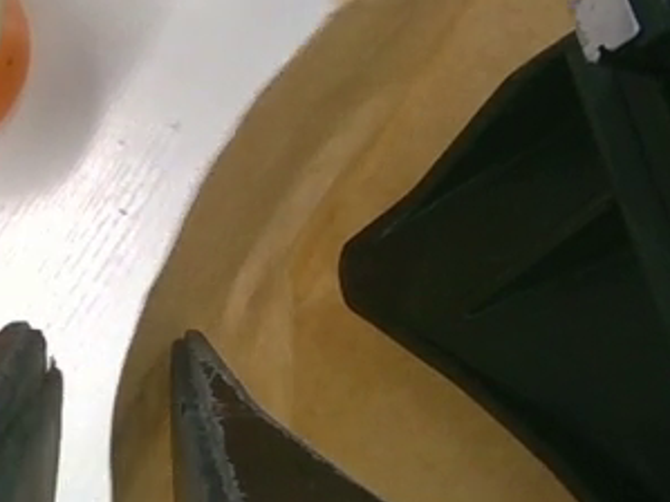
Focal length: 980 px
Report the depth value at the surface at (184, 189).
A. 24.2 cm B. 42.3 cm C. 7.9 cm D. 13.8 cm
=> B
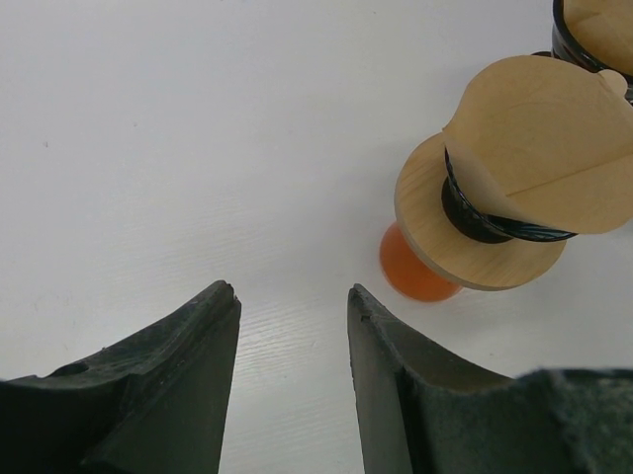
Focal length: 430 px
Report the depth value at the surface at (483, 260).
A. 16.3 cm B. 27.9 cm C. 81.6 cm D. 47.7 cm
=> B
